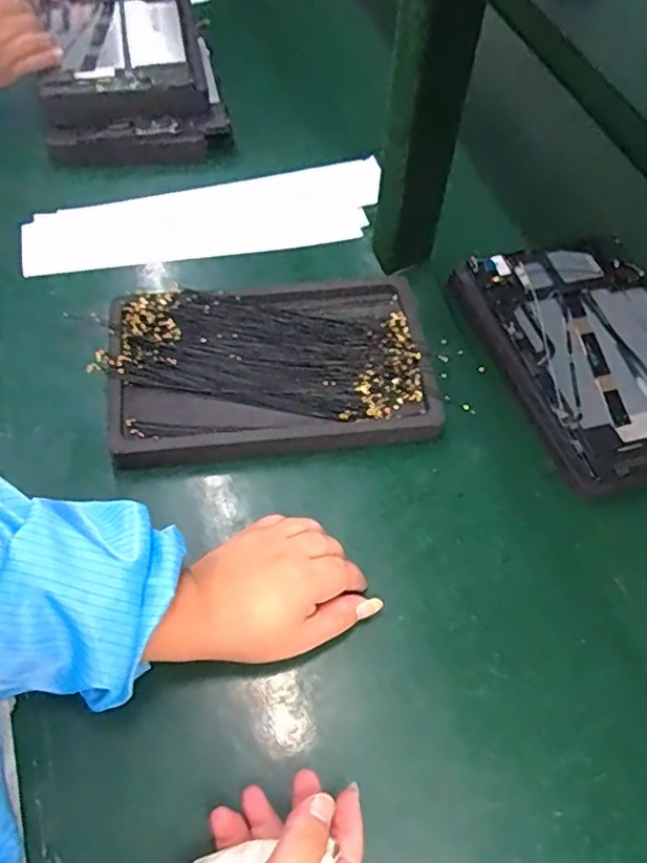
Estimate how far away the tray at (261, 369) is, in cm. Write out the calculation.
Endpoints: (108, 396), (430, 367)
True span ≈ 25.3 cm
Span in the image = √((430 - 108)² + (396 - 367)²) = 323 px
Focal length ≈ 620 px
Distance from the camera = focal length × true span / span in the image = 620 × 25.3 / 323 = 48.6 cm
